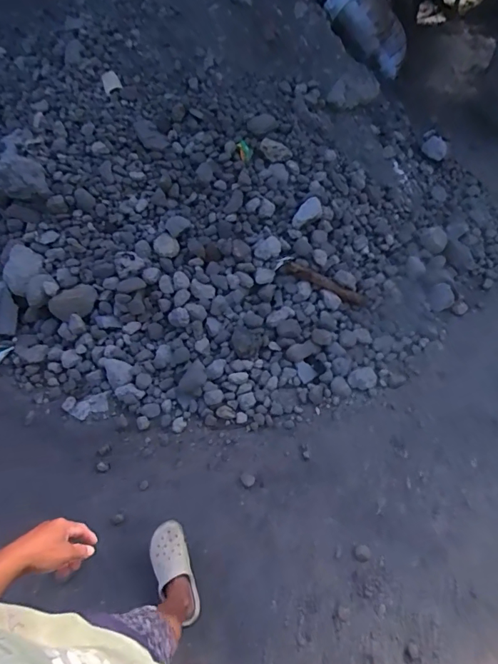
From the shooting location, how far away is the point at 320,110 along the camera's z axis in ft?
6.969

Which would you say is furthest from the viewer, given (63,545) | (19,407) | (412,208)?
(412,208)

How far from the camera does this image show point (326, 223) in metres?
1.982

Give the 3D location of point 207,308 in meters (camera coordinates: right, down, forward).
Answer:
(-0.172, -0.098, 1.784)

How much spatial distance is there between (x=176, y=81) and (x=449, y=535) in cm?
215.8

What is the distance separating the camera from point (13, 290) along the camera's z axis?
180.6 centimetres

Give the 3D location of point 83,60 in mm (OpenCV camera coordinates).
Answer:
(-798, -1307, 2086)

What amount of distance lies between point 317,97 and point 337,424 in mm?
1583

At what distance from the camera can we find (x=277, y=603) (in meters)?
1.233

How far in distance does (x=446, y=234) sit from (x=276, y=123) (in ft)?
3.306

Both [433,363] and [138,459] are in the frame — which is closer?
[138,459]

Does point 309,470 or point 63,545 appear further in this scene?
point 309,470

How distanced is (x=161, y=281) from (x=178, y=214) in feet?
1.077

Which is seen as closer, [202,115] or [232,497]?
[232,497]

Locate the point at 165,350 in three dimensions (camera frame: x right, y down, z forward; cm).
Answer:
(-33.2, 7.5, 171.4)

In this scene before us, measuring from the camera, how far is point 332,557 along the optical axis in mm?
1315

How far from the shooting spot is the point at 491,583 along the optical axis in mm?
1249

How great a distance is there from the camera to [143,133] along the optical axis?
193.2cm

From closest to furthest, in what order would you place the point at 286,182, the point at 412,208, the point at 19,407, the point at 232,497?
the point at 232,497
the point at 19,407
the point at 286,182
the point at 412,208

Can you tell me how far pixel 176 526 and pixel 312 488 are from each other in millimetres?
467

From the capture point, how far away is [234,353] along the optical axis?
5.581 ft

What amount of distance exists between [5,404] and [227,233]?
3.638ft

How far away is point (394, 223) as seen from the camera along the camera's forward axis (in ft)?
7.057
